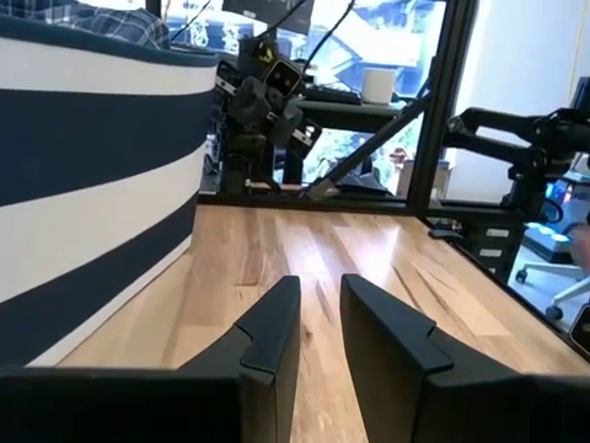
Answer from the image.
- The spot at pixel 0,53 — depth?
A) 4 inches
B) 8 inches
C) 15 inches
- B) 8 inches
- Now determine: the spot at pixel 110,250 or the spot at pixel 48,134, which is farther from the camera?
A) the spot at pixel 110,250
B) the spot at pixel 48,134
- A) the spot at pixel 110,250
- Which one is more in the foreground, the spot at pixel 432,231 or the spot at pixel 155,219?
A) the spot at pixel 155,219
B) the spot at pixel 432,231
- A) the spot at pixel 155,219
